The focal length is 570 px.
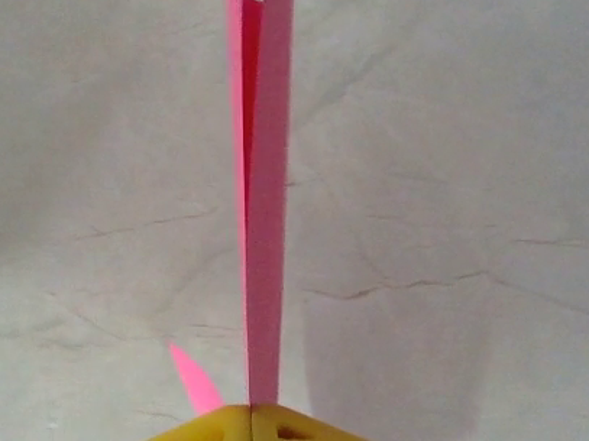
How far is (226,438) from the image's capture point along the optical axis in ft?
0.26

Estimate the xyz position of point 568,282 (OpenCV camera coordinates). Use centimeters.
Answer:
(9.6, 2.2, 20.8)

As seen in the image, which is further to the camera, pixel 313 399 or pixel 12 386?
pixel 12 386

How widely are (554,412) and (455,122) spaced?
11.0 cm

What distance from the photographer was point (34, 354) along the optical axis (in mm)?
269

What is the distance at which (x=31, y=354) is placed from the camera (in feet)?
0.88

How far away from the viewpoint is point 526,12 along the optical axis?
8.66 inches

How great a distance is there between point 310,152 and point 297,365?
3.45 inches

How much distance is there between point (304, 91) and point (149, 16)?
8.9 cm

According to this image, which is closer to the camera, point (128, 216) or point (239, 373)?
point (239, 373)

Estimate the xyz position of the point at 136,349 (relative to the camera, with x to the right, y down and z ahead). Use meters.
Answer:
(-0.072, 0.059, 0.253)

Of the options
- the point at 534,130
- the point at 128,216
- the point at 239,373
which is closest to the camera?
the point at 534,130

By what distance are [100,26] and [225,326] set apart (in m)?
0.16

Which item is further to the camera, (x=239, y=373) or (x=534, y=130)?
(x=239, y=373)

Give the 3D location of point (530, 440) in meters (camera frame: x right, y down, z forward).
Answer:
(0.083, 0.077, 0.206)

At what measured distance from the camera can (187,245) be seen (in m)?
0.25

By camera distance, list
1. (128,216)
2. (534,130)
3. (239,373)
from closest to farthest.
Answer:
1. (534,130)
2. (239,373)
3. (128,216)

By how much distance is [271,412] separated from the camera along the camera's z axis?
8.6 cm

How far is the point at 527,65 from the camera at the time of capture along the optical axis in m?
0.22

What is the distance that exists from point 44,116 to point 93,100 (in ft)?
0.10

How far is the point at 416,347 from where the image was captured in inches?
8.66

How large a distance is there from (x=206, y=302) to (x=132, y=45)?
12.9cm

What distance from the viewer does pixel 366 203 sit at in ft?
0.76
